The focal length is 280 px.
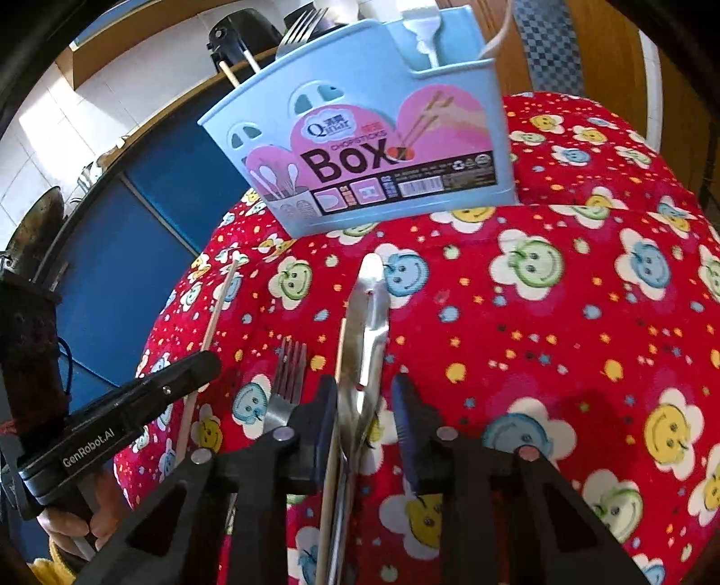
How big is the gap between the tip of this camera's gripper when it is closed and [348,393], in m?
0.009

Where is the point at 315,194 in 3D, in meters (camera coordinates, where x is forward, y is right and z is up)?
(0.176, -0.031, 0.082)

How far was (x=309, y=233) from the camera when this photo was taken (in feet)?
0.709

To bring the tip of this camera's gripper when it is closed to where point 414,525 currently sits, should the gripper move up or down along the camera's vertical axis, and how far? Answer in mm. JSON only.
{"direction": "down", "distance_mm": 48}

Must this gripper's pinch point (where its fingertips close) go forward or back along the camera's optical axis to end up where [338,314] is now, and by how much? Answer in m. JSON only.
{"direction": "forward", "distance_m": 0.028}

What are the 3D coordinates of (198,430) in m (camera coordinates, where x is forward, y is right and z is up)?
(0.157, -0.114, -0.083)

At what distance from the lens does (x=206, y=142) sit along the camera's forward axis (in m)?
0.477

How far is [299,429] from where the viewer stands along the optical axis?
8.3 centimetres

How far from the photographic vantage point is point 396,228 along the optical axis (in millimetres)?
165

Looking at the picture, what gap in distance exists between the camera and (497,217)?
135 mm

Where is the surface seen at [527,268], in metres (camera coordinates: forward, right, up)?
(0.119, 0.083, 0.022)

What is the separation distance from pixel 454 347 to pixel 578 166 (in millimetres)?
198

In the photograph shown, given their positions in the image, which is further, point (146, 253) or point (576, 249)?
point (146, 253)

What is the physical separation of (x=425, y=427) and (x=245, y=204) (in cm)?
39.6

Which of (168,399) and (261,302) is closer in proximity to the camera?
(168,399)

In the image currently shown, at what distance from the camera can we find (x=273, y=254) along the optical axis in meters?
0.222

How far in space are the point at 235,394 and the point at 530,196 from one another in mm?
245

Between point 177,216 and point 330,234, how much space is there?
0.516m

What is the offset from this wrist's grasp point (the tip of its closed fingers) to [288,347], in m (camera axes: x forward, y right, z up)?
(0.031, -0.044, 0.016)

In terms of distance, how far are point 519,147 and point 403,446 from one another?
263 mm

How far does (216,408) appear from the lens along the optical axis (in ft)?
0.529

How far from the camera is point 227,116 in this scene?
129mm

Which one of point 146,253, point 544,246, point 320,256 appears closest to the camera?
point 544,246

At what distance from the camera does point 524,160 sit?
18.1 cm

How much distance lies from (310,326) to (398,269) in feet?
0.201

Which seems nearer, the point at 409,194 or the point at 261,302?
the point at 409,194

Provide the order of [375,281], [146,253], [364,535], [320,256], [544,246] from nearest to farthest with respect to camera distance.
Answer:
[364,535] < [544,246] < [375,281] < [320,256] < [146,253]
